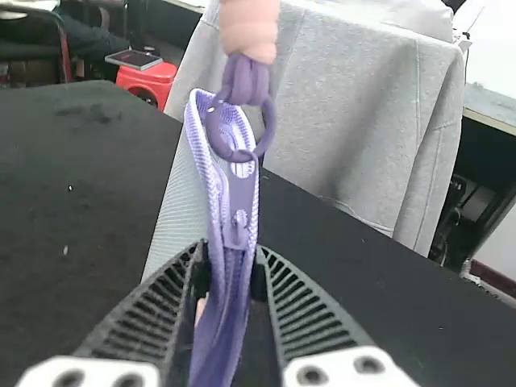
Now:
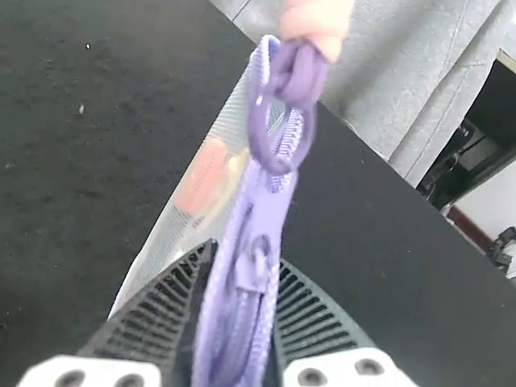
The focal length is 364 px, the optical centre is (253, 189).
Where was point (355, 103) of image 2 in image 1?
[344, 184]
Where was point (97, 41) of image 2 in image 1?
[80, 181]
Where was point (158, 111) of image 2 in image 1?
[145, 235]
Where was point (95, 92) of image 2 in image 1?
[80, 230]
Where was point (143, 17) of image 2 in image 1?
[123, 150]
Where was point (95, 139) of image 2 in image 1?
[81, 278]
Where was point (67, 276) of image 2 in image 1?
out of view
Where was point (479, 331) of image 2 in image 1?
out of view
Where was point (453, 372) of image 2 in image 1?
out of view
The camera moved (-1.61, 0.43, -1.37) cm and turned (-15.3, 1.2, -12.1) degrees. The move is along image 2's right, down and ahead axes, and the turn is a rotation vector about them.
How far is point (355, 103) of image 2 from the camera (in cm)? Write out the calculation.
Match in image 1: (344, 184)
Lens distortion: small
Without the rotation = (344, 184) rotated by (15.3, -1.2, 12.1) degrees = (348, 104)
Shift in x = 348 - 355 = -7 px, too small to triangulate
Depth by eye ≈ 61.6 cm
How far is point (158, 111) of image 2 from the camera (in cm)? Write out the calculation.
Match in image 1: (145, 235)
Lens distortion: small
Without the rotation = (145, 235) rotated by (15.3, -1.2, 12.1) degrees = (138, 113)
Shift in x = 138 - 158 = -20 px
Pixels from centre = 138 - 253 = -115 px
Depth = (focal length * move right - pixels from centre * move ahead) / shift = (364 * (-1.61) - (-115) * (-1.37)) / (-20) = (-586.04 - 157.55) / (-20) = -743.59 / (-20) = 37.2 cm
